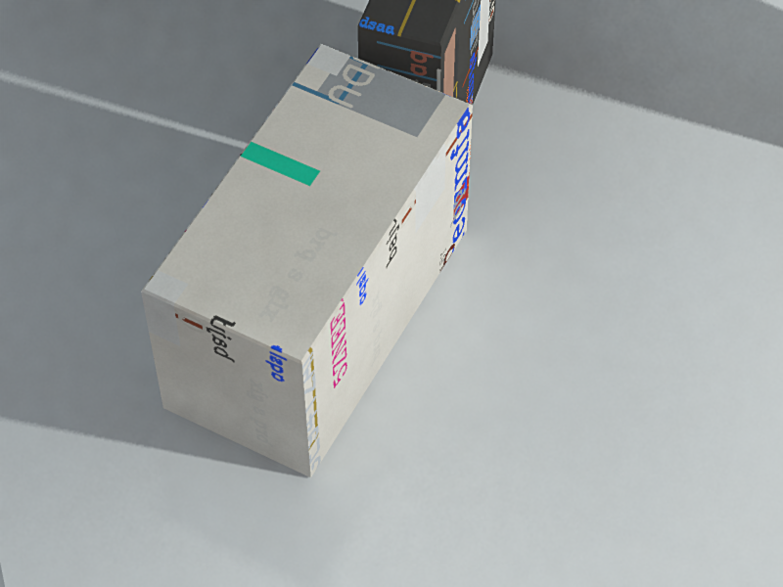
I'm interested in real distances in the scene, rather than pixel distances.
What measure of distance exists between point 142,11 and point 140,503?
0.228 meters

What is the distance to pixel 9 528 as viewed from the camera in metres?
0.688

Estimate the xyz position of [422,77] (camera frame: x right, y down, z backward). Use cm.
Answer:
(1.1, -7.7, -71.2)

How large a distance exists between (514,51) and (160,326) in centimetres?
22.0

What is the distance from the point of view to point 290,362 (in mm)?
639

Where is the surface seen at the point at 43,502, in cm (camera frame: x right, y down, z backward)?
(-12.1, 7.3, -69.3)

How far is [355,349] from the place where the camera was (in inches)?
26.95

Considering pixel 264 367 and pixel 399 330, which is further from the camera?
pixel 399 330

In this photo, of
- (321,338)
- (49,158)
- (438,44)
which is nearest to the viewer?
(321,338)

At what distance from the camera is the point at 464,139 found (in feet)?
2.307

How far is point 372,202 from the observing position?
671 millimetres

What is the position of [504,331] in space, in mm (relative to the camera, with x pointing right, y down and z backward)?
(41, 14, -732)

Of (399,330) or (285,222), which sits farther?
(399,330)

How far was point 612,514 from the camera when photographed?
0.690 metres

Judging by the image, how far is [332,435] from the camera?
27.59 inches

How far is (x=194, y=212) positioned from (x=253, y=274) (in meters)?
0.115

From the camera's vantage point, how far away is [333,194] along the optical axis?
67.3cm

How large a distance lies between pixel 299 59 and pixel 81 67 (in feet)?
0.288

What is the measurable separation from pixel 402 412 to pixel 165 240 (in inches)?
4.61

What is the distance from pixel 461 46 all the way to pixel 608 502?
0.175 metres

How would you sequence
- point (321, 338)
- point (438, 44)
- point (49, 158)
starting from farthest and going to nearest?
point (49, 158)
point (438, 44)
point (321, 338)

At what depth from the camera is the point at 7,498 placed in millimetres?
694
